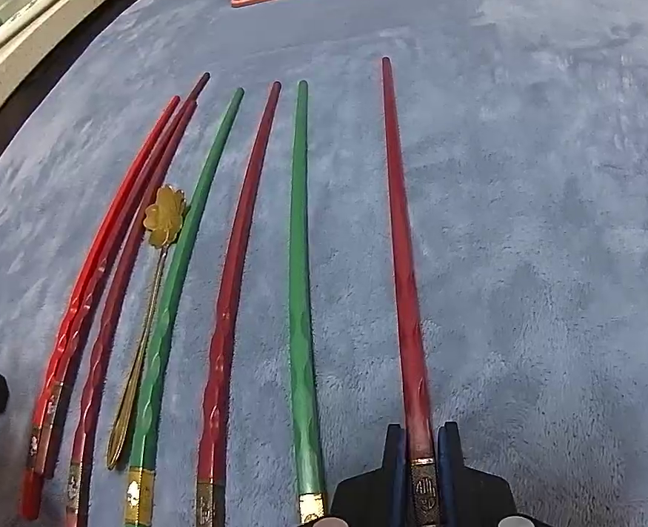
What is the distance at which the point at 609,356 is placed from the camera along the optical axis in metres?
0.114

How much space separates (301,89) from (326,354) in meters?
0.150

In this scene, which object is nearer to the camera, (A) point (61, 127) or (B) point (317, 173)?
(B) point (317, 173)

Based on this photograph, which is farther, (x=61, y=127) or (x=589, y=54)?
(x=61, y=127)

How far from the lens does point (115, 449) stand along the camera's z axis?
145 millimetres

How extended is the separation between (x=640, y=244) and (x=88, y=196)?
275 mm

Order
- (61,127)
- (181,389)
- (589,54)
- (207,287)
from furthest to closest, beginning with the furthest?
(61,127)
(589,54)
(207,287)
(181,389)

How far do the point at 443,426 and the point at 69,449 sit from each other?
0.485 feet

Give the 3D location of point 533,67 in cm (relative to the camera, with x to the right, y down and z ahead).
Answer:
(9.9, -10.3, 20.0)

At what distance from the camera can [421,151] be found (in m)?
0.183

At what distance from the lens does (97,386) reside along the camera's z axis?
0.165 meters

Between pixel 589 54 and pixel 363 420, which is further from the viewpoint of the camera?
pixel 589 54

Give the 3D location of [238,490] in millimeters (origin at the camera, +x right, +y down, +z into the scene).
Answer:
(-29, 67, 127)

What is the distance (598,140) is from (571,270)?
0.230 feet

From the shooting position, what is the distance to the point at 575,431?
0.348ft

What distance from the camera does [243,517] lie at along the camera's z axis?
0.122 meters

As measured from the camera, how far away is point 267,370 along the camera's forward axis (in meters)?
0.147

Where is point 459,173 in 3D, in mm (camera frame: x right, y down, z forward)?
(51, -36, 171)

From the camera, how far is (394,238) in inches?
6.35

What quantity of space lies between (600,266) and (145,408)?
0.540ft

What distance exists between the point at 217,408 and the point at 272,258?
0.059m

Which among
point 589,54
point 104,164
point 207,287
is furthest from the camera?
point 104,164

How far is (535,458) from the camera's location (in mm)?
106
